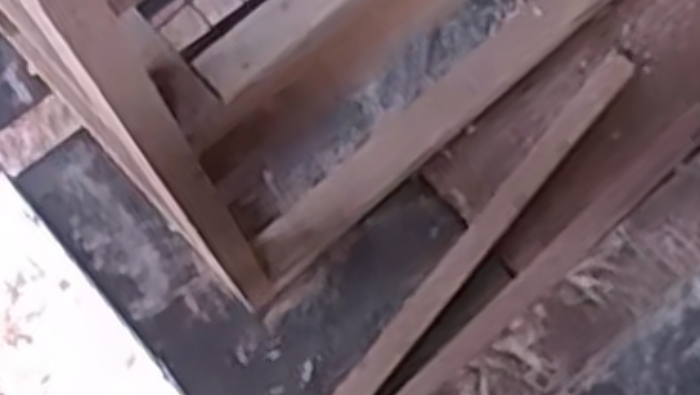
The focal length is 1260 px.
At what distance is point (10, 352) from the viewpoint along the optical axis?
1.314m

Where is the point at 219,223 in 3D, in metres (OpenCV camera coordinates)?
(-0.051, 0.010, 0.501)

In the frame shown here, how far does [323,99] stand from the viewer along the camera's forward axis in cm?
48.7

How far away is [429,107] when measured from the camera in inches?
25.47

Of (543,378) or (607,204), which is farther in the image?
(607,204)

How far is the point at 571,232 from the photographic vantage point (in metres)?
0.633

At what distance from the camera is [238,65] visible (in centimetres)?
42.1

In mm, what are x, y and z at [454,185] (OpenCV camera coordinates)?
(54, -6, 654)

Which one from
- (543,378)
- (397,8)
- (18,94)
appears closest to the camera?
(397,8)

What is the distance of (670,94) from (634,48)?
3.2 cm

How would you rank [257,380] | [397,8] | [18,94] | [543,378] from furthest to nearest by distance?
[18,94] > [257,380] > [543,378] > [397,8]

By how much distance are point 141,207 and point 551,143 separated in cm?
21.7

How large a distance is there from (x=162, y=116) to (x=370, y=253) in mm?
271

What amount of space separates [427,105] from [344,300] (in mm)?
109

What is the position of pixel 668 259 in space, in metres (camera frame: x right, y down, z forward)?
(0.149, 0.029, 0.580)

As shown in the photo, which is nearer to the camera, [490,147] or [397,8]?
[397,8]

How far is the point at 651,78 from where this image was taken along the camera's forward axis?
0.660m

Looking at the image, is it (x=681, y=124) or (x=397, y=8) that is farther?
(x=681, y=124)

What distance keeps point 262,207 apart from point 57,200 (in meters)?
0.110

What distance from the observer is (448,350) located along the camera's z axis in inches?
24.38

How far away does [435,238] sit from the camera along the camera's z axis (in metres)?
0.645

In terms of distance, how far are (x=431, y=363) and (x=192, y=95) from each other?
0.806 ft

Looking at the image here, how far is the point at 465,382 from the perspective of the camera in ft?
1.860
